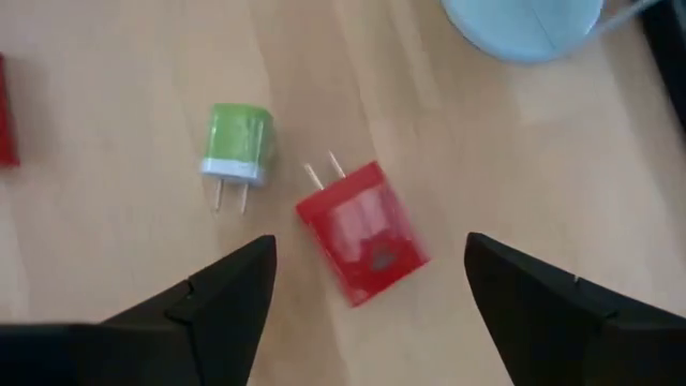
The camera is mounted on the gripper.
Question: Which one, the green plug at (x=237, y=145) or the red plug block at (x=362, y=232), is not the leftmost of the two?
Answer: the red plug block

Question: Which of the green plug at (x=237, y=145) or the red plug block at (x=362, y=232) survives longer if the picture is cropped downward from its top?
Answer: the red plug block

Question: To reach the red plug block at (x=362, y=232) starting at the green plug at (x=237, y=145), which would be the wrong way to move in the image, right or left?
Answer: left

